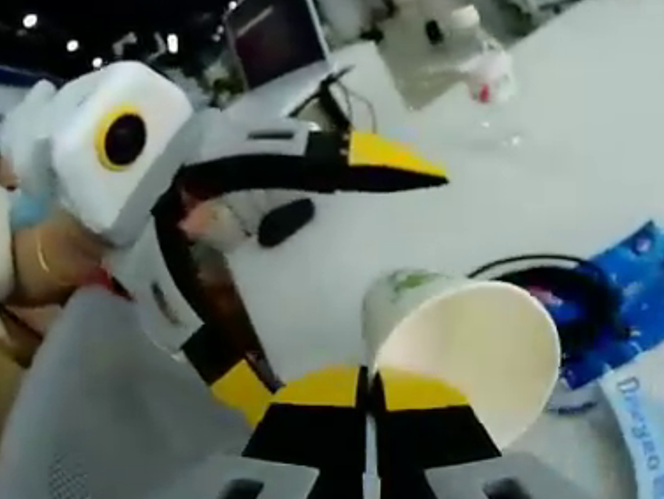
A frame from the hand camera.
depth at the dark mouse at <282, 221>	53.2cm
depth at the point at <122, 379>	22.0cm
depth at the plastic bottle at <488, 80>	35.8cm
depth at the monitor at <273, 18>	64.7cm
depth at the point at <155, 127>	14.1cm
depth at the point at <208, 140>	17.6cm
